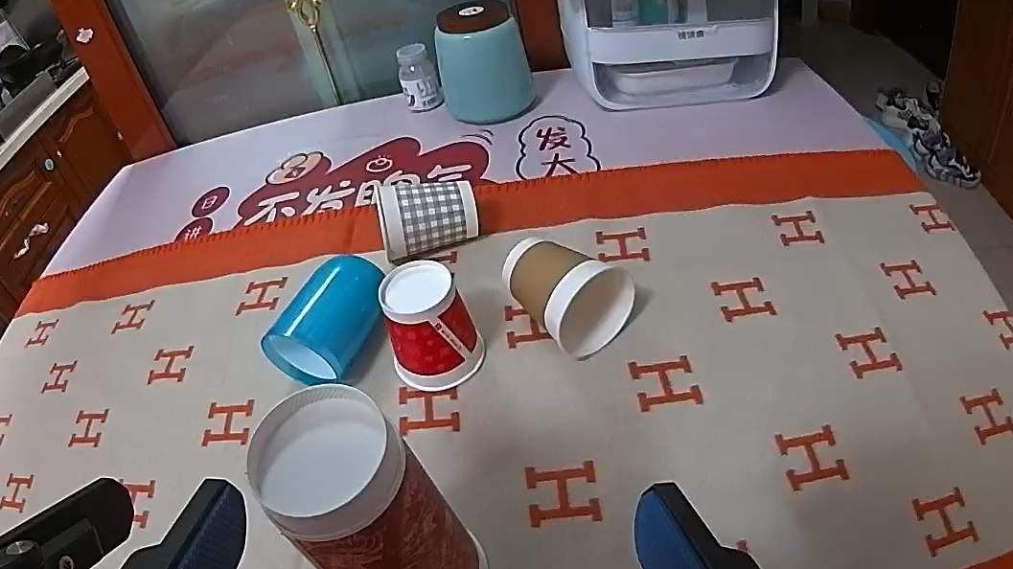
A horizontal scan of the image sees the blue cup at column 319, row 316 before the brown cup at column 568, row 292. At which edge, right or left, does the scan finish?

right

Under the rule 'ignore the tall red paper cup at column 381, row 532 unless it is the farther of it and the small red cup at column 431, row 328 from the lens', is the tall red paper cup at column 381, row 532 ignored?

yes

